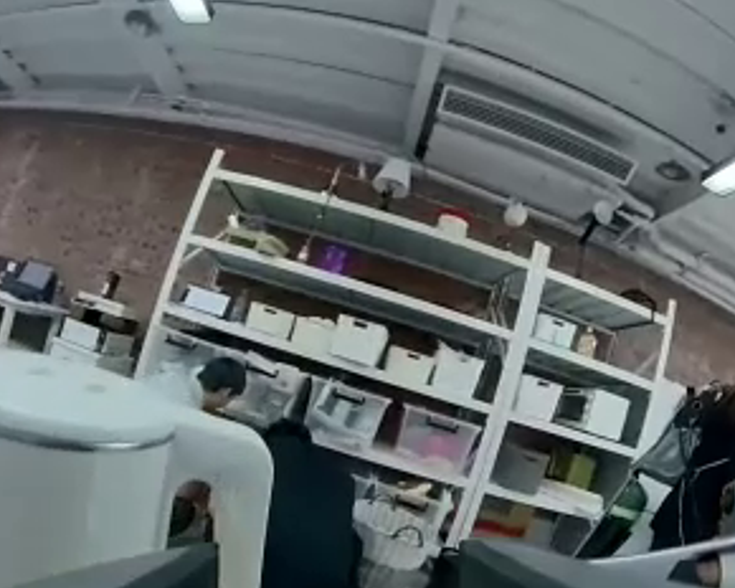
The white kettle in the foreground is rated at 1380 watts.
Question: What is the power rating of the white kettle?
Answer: The white kettle is rated at 1380 watts.

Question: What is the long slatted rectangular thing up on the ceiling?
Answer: An air vent

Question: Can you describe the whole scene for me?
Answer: The view is tilted and shows an indoor workspace or storage area with tall metal shelving holding bins and assorted items against a brick wall. A white kettle-like container with a handle is close to the camera, and a dark-haired person is partly visible behind it. Overhead there is a pale ceiling with lights and a long vent.

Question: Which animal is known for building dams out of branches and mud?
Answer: The beaver

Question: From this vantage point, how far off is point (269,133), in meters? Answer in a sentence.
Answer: The camera sees point (269,133) at a depth of 2.81 m.

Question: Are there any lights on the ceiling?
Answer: Yes, there are.

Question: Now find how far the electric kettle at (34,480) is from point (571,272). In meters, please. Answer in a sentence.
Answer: The real-world distance between point (571,272) and the electric kettle at (34,480) is approximately 3.07 m.

